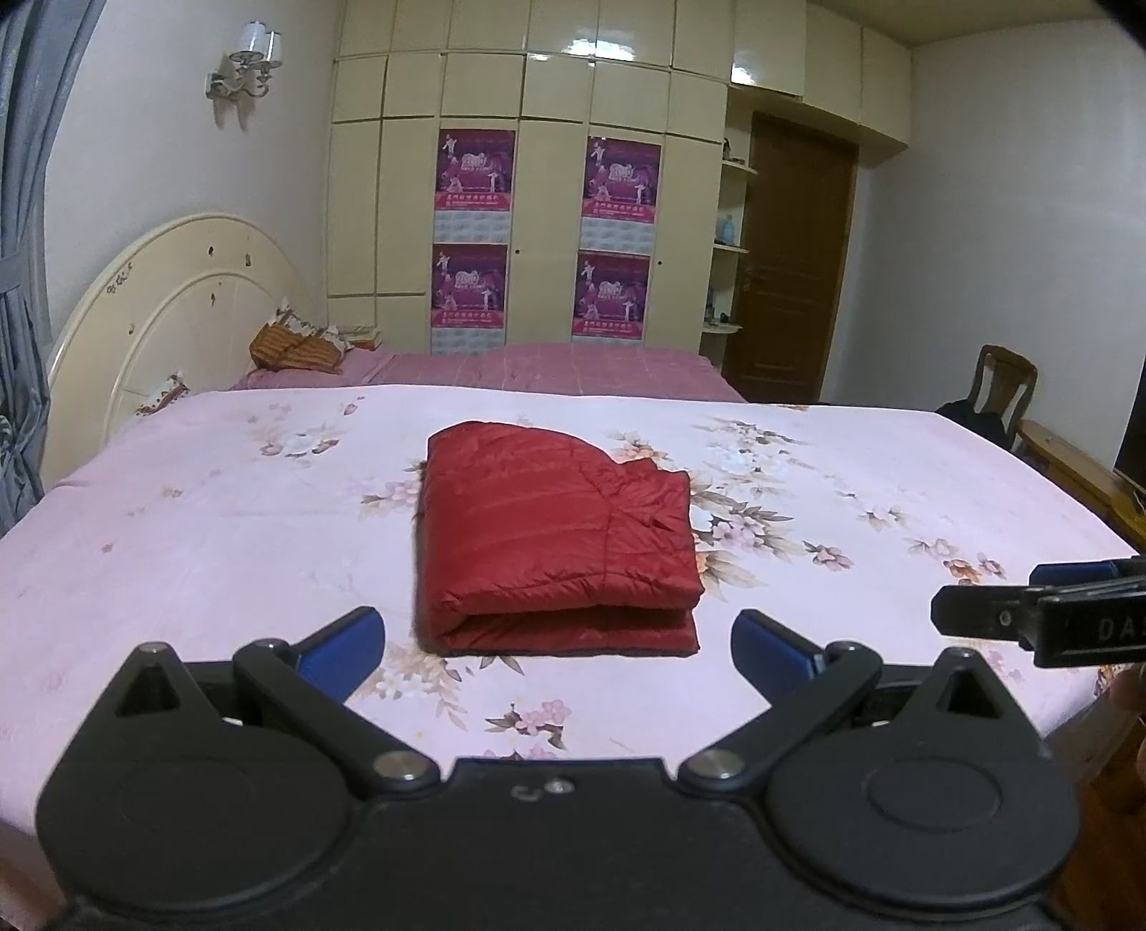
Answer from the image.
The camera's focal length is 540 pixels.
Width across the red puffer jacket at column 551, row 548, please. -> 19.2 centimeters
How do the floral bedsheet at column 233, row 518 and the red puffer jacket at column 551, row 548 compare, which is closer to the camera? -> the red puffer jacket
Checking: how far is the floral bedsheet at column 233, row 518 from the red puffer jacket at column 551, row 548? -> 32.0 centimeters
